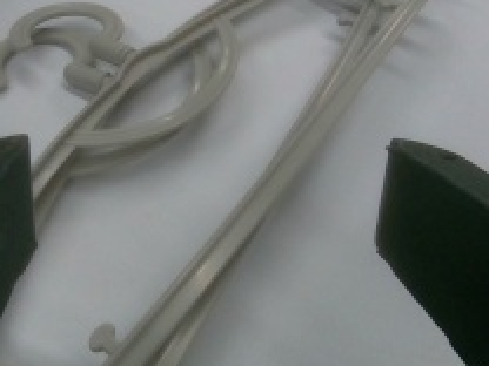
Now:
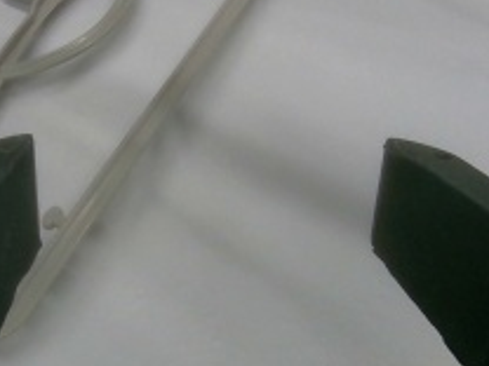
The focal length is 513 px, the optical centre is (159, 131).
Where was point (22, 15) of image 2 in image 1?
[84, 104]
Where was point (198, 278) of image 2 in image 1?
out of view
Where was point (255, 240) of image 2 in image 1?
out of view
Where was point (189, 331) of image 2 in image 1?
out of view
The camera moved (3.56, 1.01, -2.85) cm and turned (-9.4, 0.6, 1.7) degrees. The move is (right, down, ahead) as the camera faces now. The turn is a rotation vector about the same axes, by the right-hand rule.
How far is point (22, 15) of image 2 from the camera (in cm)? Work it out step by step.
Same point in image 1: (84, 104)
Lens distortion: small
With the camera's turn undone = (84, 104) rotated by (9.4, -0.6, -1.7) degrees = (75, 20)
Parallax in x = 75 - 22 = 53 px
Pixels from centre = 75 - 159 = -84 px
Depth = (focal length × move right - pixels from centre × move ahead) / parallax = (513 × 3.56 - (-84) × (-2.85)) / 53 = (1826.28 - 239.4) / 53 = 1586.88 / 53 = 29.9 cm
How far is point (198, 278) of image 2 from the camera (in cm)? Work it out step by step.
Same point in image 1: out of view, so can't triangulate
Depth ≈ 21.0 cm
